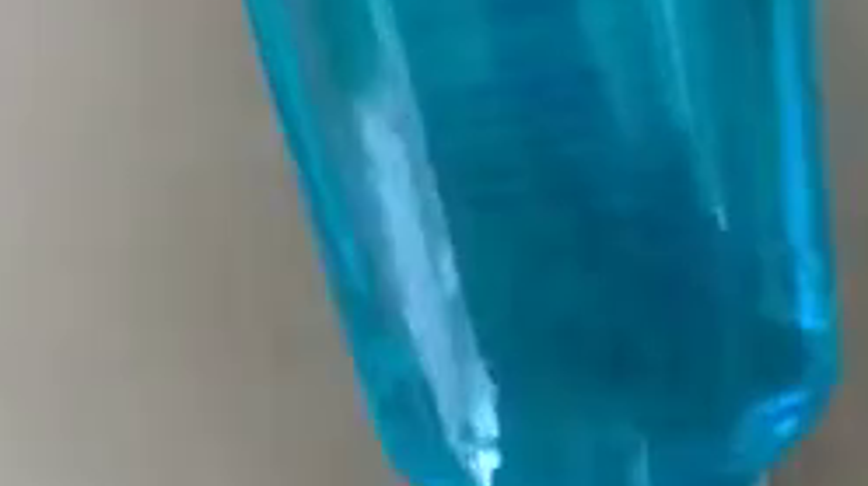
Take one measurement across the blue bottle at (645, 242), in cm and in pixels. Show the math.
Physical span: about 3.3 cm
Edges: (329, 271), (824, 226)
Apparent span = sqrt((824 - 329)^2 + (271 - 226)^2) = 497 px
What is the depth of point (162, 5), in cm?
9.5
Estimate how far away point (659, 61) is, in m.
0.066
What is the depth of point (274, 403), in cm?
11.3
